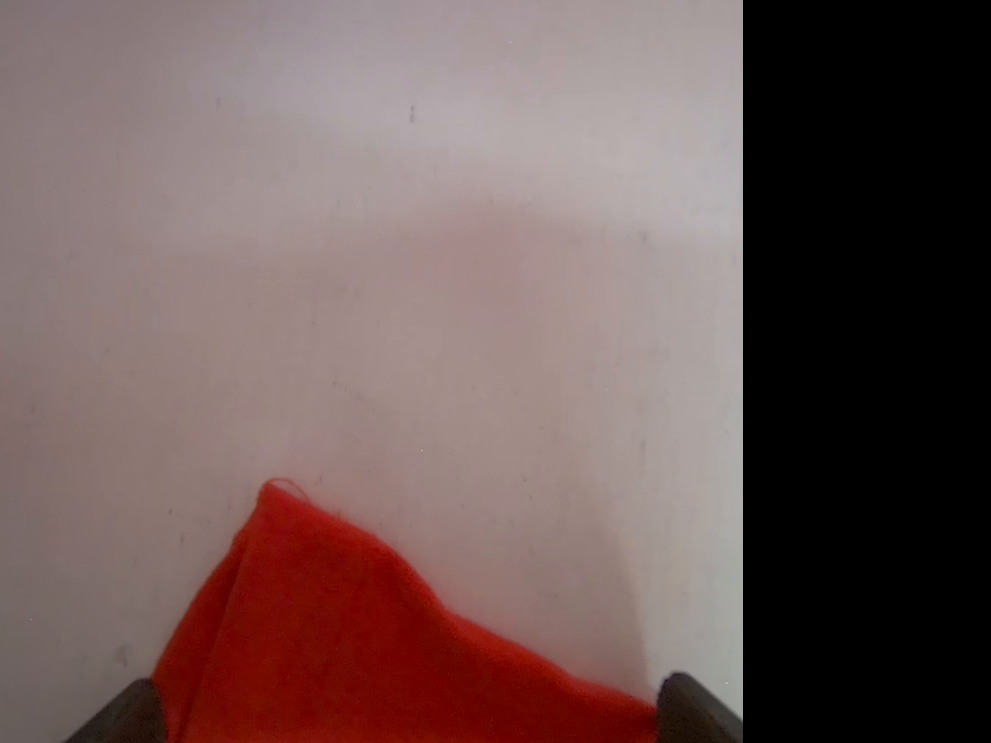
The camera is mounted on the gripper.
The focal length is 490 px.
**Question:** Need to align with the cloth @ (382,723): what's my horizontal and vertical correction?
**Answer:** 0.3 cm left; 0.6 cm down

